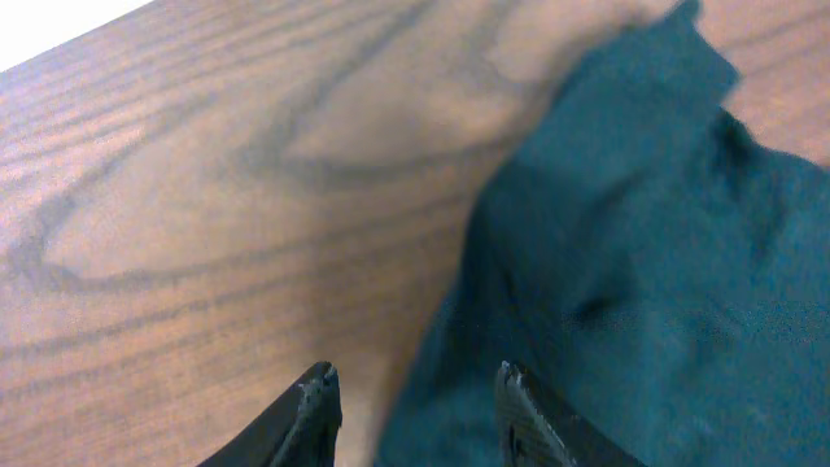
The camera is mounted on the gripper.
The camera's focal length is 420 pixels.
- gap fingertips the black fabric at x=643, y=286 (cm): 7.9
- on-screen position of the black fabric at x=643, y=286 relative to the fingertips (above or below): above
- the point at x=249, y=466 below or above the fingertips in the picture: below
